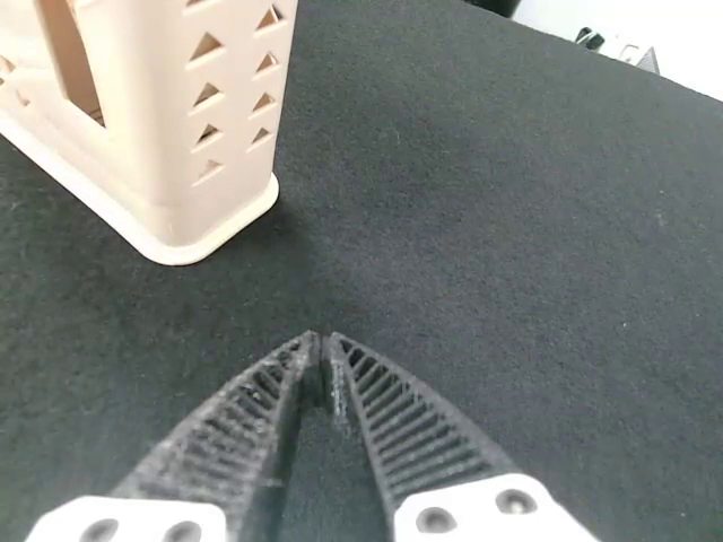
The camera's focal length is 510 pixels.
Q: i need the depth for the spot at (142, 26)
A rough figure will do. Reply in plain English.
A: Its depth is about 0.13m.
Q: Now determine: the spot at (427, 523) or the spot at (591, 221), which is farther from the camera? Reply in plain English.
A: The spot at (591, 221).
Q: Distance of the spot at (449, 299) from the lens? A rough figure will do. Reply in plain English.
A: Depth: 0.22m.
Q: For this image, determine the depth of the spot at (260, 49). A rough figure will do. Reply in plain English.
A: Looks like 0.16m.
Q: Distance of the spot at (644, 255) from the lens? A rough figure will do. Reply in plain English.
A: Somewhere near 0.25m.
